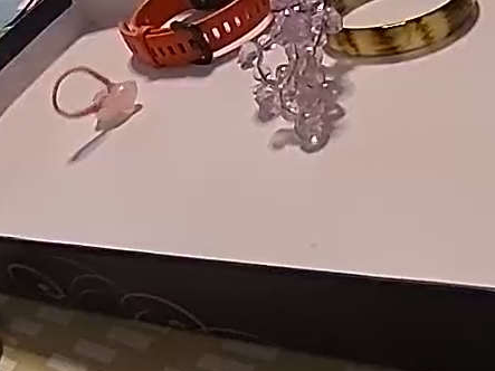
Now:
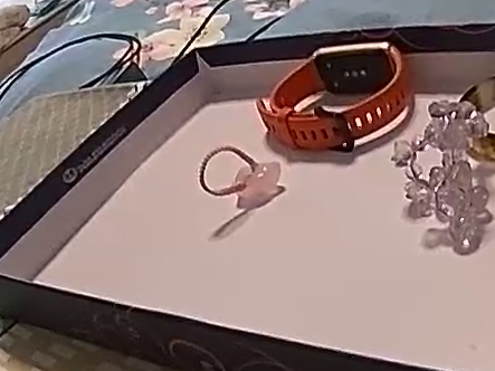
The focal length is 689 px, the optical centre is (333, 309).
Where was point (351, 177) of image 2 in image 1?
[208, 88]
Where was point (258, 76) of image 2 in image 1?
[127, 1]
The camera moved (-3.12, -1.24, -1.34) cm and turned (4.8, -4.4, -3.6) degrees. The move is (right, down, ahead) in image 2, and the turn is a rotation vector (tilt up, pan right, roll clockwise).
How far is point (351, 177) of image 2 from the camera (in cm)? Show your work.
Same point in image 1: (208, 88)
Lens distortion: too large to triangulate
Depth by eye ≈ 27.6 cm
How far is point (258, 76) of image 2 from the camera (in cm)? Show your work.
Same point in image 1: (127, 1)
Lens distortion: too large to triangulate
Depth by eye ≈ 35.8 cm
